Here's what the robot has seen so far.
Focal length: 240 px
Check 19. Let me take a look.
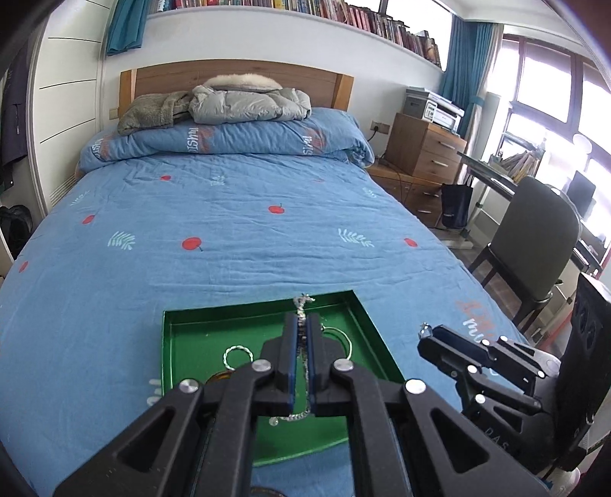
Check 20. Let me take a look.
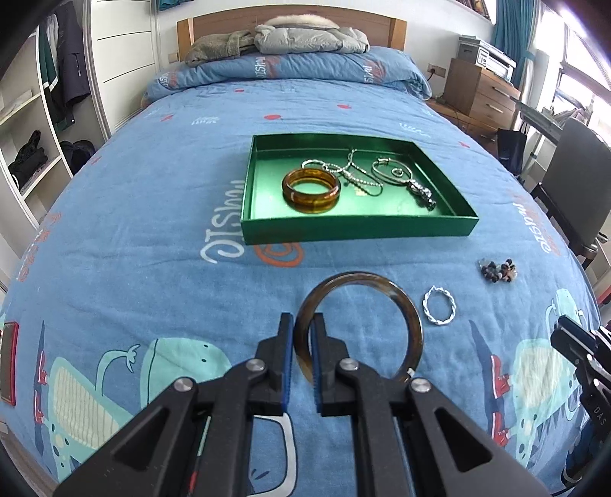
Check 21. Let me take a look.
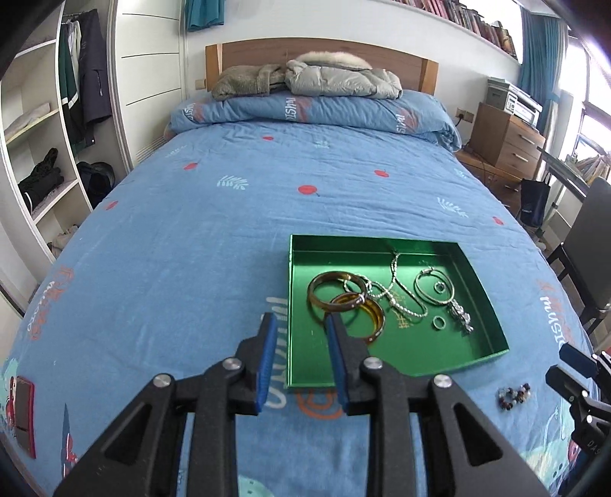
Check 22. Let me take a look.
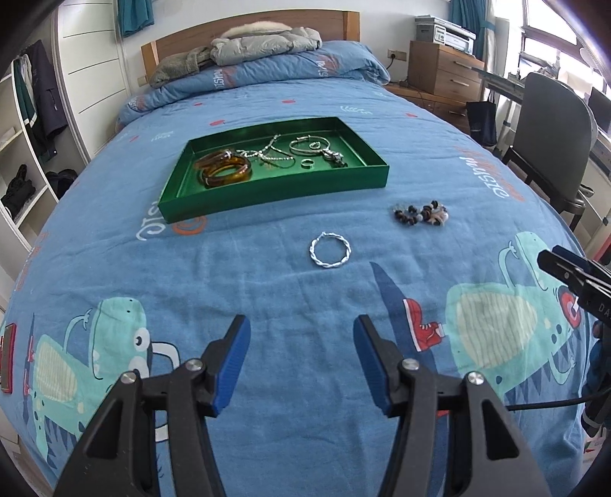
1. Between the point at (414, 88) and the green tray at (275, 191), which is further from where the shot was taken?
The point at (414, 88).
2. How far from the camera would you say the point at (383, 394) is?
6.8cm.
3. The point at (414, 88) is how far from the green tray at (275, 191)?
175.8cm.
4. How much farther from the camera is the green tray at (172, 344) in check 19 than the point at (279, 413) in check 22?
13.0cm.
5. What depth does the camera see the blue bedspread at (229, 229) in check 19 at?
51.2cm.
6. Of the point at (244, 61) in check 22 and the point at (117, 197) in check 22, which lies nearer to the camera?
The point at (117, 197) in check 22.
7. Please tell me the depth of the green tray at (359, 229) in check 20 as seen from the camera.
24.1cm.
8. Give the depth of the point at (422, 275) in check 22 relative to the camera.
20.7cm.
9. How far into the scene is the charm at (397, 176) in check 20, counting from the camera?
33.9cm.
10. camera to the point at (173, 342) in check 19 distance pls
28.0cm.
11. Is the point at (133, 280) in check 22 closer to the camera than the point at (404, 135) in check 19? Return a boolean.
True
